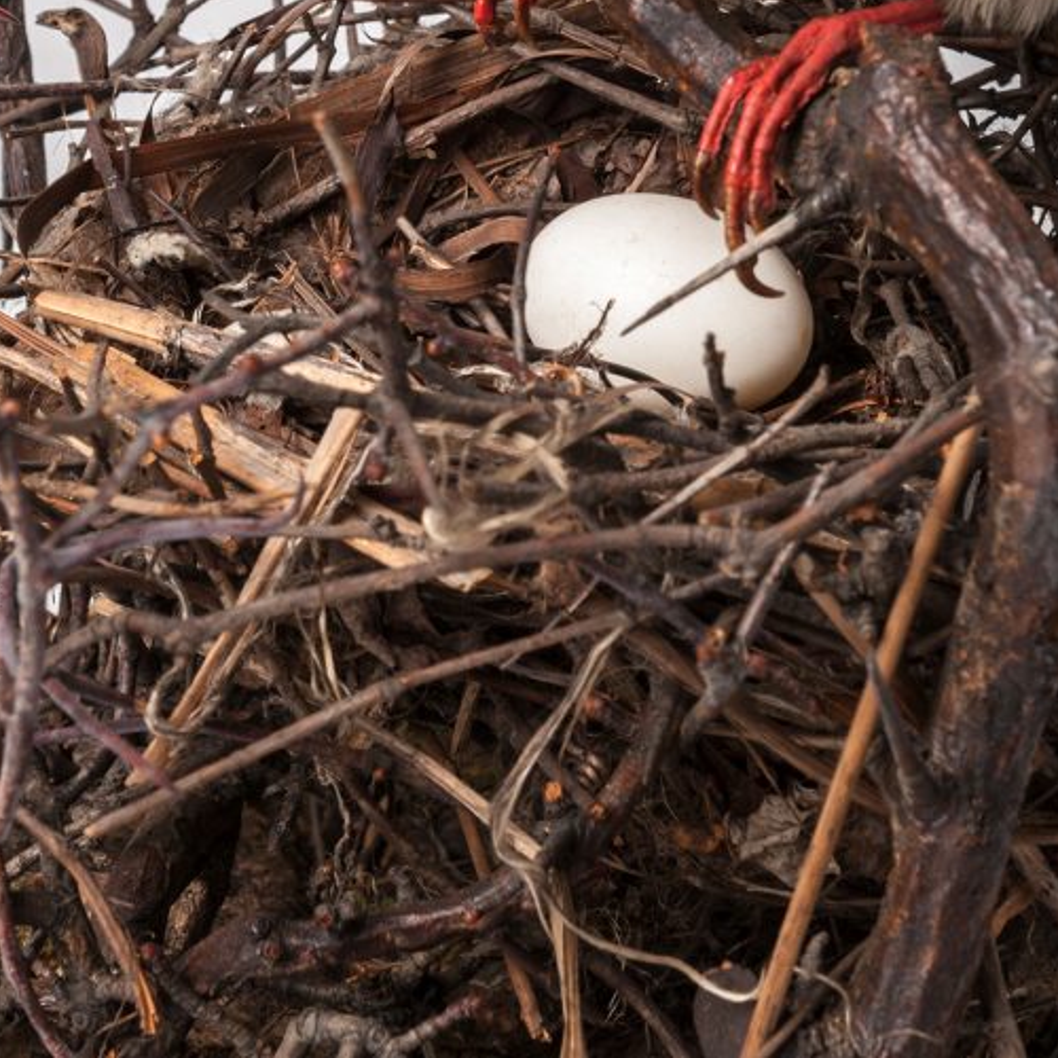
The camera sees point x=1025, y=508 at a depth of 33.1 centimeters.
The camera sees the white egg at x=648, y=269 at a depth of 40.7 centimeters.
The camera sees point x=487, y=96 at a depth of 45.5 centimeters.
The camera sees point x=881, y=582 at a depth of 35.0 centimeters.
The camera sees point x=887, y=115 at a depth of 34.5 centimeters.
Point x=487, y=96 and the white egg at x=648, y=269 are 5.8 centimeters apart.
